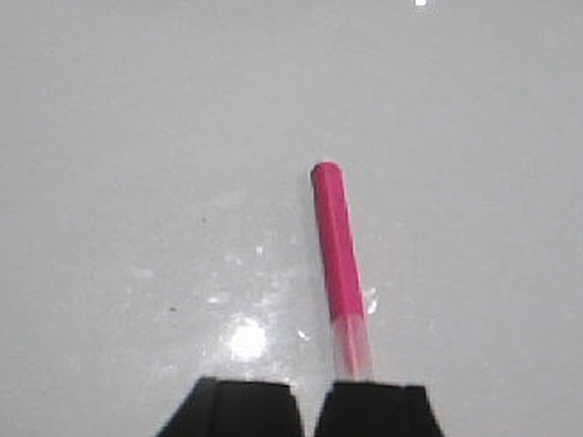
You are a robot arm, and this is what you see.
> Given the point at (473, 115) and the point at (114, 393), return the one farther from the camera.
point at (473, 115)
> What's the camera depth reading for the point at (469, 31) in centimeters? Number only.
52.4
> Report the depth value at the point at (500, 63). Report lengths in centimeters. Number only.
50.5
